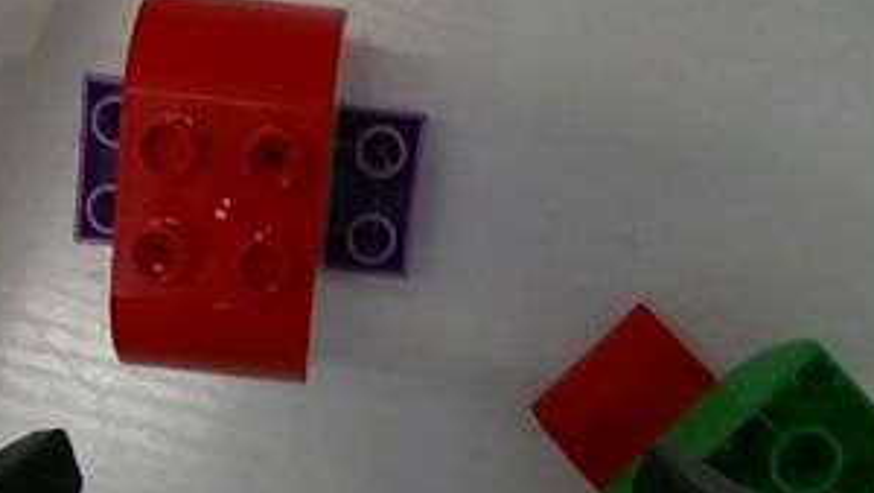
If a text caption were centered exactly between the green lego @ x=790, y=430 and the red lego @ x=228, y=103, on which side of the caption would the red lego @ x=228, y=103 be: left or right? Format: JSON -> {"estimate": "left"}
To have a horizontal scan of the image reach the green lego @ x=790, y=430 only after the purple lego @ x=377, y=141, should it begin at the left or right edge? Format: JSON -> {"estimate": "left"}
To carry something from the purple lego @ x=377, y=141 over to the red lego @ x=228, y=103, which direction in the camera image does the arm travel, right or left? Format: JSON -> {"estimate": "left"}
